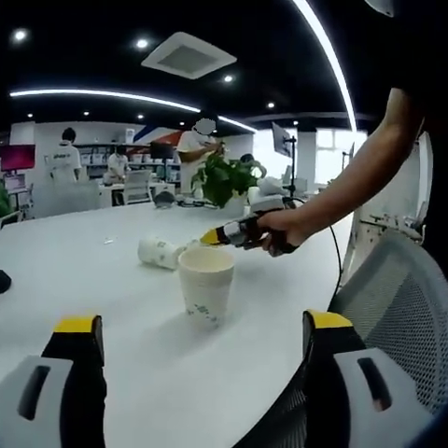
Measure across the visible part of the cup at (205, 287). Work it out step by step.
Physical size ~ 6.1 cm
Opposite edges: (181, 287), (230, 287)
Size in the image = 230 - 181 = 49 px
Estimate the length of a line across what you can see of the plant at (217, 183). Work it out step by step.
Physical size ~ 24.5 cm
Opposite edges: (204, 196), (241, 162)
Size in the image = sqrt((241 - 204)**2 + (196 - 162)**2) = 50 px
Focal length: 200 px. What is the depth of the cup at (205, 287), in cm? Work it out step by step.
Distance = focal length * physical size / size in the image = 200 * 6.1 / 49 = 24.9 cm
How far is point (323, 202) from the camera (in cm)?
29.2
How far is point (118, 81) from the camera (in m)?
2.84
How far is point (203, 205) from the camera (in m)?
1.23
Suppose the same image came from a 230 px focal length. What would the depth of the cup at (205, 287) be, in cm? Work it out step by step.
Distance = focal length * physical size / size in the image = 230 * 6.1 / 49 = 28.6 cm
